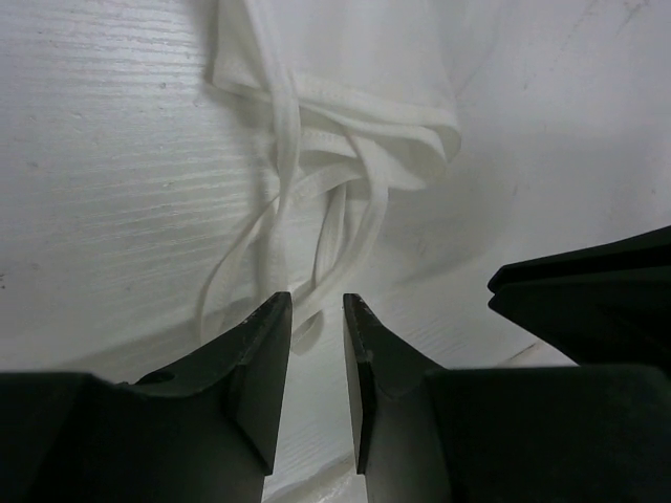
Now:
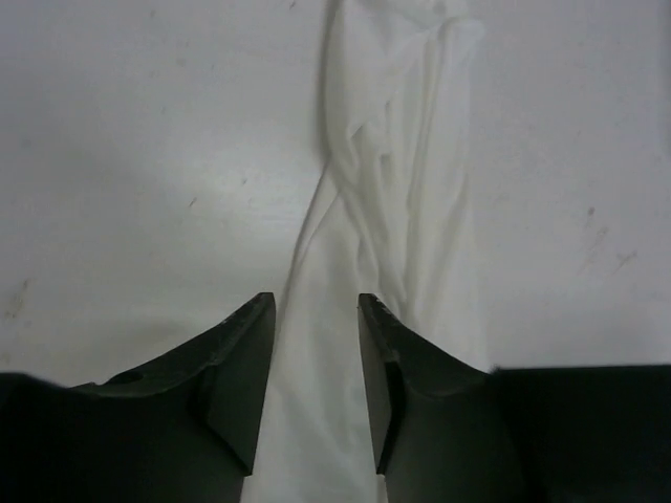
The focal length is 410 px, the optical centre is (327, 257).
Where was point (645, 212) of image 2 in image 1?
out of view
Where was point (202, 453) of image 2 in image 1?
on the gripper
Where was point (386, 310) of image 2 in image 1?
on the gripper
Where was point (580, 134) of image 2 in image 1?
out of view
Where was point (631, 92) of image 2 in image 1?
out of view
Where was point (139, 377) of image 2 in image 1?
on the gripper
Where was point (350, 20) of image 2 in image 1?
out of view
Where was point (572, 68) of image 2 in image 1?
out of view
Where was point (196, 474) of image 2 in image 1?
on the gripper
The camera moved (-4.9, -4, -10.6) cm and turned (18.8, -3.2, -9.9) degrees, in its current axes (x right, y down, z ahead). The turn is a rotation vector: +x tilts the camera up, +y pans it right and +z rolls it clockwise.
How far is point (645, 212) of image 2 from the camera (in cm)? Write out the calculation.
Same point in image 1: out of view, so can't triangulate
Depth ≈ 45.6 cm
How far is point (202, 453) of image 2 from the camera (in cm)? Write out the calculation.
Same point in image 1: it moves with the camera, so can't triangulate
Depth ≈ 7.0 cm
